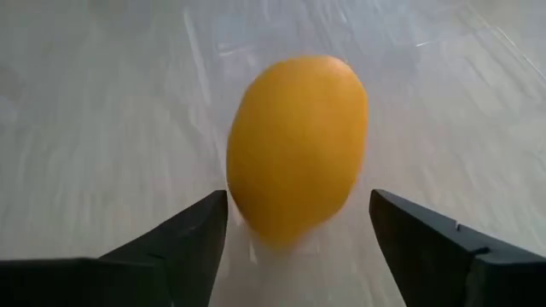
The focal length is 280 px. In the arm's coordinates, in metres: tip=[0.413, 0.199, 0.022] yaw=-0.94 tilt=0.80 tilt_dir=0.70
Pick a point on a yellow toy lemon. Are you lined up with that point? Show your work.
Yellow toy lemon: at (299, 133)
Going straight down, the gripper lands at: (305, 200)
Error right in the picture ≈ -0.002 m
Error up in the picture ≈ 0.015 m
Picture right, in the arm's axes = (cos(yaw), sin(yaw)) = (cos(-0.94), sin(-0.94)) = (0.590, -0.808)
Picture up, in the arm's axes = (-sin(yaw), cos(yaw)) = (0.808, 0.590)
Move = error right · picture right + error up · picture up = -0.002 · (0.590, -0.808) + 0.015 · (0.808, 0.590) = (0.011, 0.010) m
New position = tip + move = (0.413, 0.199) + (0.011, 0.010) = (0.424, 0.209) m
Distance to move = √(0.011² + 0.010²) = 0.015 m
Lined up (within 0.02 m)? 0.015 < 0.02, so yes
